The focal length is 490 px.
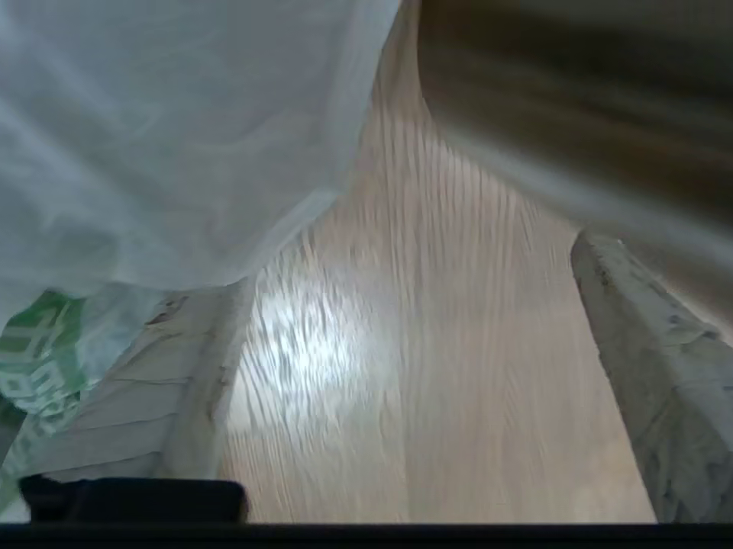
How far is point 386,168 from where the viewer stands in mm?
422

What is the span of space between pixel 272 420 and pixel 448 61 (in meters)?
0.386

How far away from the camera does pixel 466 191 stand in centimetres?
44.7

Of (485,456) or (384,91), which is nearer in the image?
(384,91)

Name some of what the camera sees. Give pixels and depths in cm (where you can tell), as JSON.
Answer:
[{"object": "trash bag", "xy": [75, 152]}, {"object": "steel bin", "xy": [609, 98], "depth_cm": 20.7}]

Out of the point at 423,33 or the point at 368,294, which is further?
the point at 368,294

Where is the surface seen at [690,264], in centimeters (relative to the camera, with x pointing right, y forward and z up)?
(13.2, 19.6, 0.4)

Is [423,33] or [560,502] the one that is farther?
[560,502]

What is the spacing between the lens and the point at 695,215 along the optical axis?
0.599 feet

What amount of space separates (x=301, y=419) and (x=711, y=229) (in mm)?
439

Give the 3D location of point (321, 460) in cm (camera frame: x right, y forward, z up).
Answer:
(-5.1, 56.3, -21.3)

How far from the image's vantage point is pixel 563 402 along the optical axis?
60.1cm

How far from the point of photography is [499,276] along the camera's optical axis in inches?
19.64

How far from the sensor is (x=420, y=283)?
48.2cm

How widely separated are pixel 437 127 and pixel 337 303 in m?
0.184

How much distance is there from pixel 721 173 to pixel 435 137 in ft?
0.895

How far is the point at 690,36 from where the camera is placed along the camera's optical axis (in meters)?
0.166

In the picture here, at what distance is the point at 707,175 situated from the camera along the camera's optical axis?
0.171 m
